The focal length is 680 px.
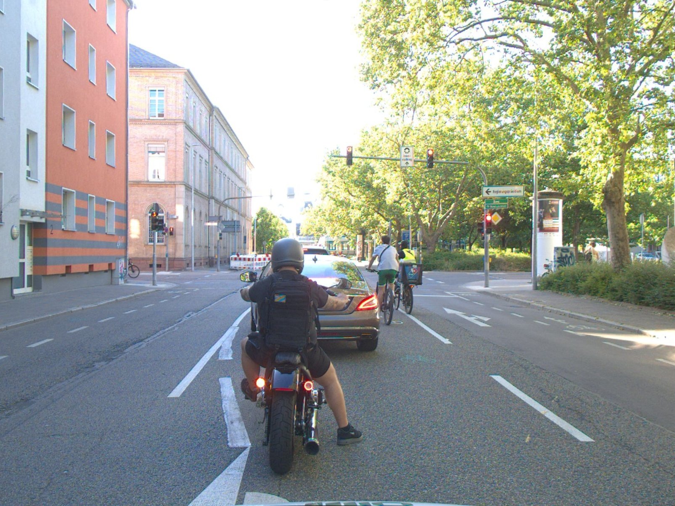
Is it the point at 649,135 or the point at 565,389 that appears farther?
the point at 649,135

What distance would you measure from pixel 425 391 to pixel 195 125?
48.7 meters

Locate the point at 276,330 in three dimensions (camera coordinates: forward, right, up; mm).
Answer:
(4796, -434, -523)

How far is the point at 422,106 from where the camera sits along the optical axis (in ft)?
78.1

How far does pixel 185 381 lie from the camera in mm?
8069

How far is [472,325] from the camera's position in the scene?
14710 millimetres

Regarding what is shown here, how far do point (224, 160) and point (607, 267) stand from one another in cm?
5112

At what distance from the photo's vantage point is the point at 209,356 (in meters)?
9.99

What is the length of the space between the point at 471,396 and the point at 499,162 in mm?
44846

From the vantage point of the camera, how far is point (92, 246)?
85.7ft

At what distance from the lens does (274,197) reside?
52.1 m

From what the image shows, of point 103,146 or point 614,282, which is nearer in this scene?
point 614,282

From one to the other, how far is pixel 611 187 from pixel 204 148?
4212 cm

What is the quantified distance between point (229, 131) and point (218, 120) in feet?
24.2

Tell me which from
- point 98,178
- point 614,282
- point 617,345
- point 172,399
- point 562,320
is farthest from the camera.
point 98,178

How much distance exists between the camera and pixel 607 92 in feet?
60.5

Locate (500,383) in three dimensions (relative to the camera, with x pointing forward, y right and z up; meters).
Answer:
(8.16, 1.93, -1.47)

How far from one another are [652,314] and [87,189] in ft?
64.3

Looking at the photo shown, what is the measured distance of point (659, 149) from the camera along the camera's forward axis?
24257 millimetres

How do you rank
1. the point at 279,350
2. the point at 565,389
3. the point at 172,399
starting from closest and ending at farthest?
the point at 279,350, the point at 172,399, the point at 565,389

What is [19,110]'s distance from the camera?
19434mm

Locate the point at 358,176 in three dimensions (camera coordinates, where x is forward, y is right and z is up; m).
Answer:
(75.43, 2.33, 8.05)
